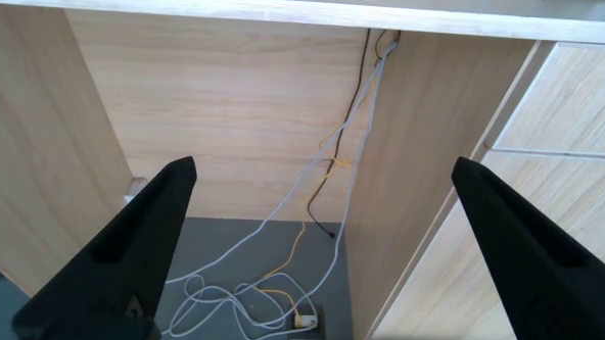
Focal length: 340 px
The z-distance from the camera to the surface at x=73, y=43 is 0.829 m.
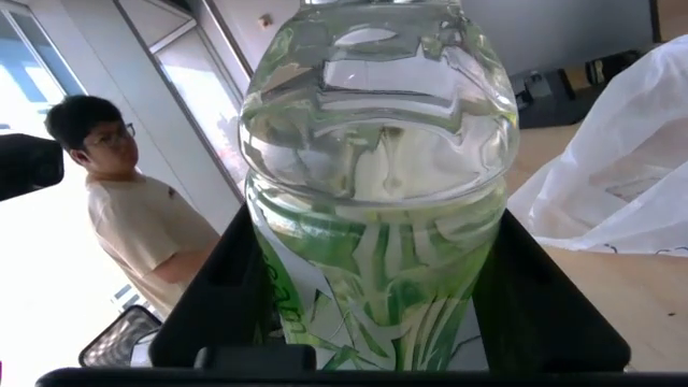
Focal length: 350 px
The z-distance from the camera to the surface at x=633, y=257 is 0.343 m.
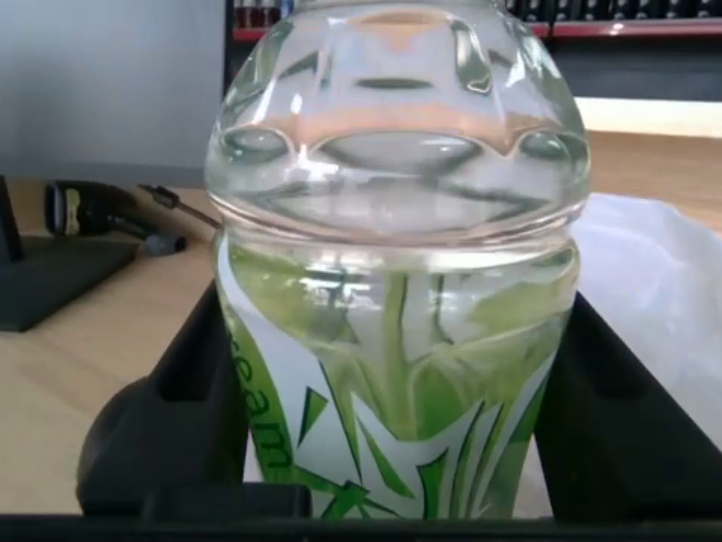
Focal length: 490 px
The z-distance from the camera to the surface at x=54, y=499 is 0.225 m.
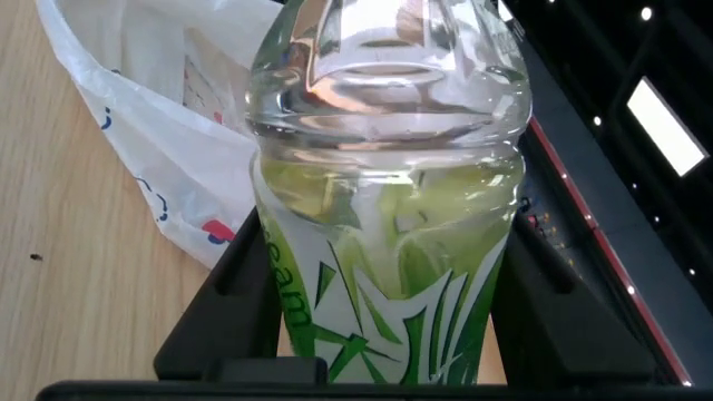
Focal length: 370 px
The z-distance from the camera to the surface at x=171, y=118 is 0.186 m.
